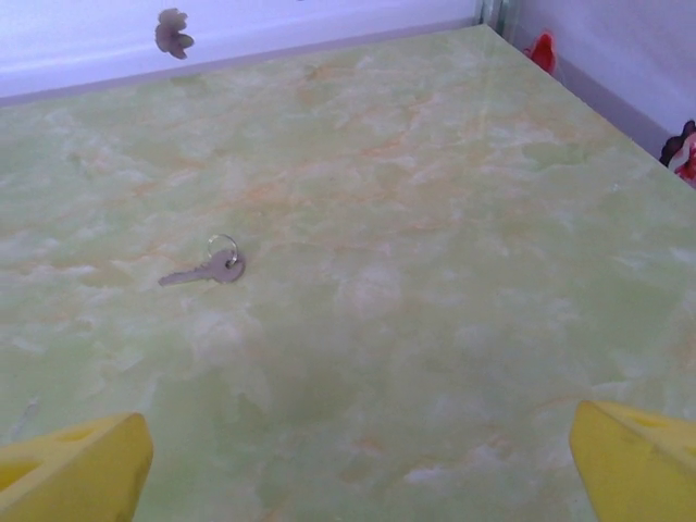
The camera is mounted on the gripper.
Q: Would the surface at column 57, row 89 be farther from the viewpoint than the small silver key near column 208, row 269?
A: yes
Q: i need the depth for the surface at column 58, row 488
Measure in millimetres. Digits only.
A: 68
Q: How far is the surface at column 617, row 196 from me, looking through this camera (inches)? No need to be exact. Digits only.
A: 10
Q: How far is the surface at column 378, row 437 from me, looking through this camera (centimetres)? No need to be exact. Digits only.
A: 16
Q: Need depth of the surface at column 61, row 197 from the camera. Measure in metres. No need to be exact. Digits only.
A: 0.27
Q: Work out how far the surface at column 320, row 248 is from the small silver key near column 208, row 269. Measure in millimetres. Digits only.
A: 60
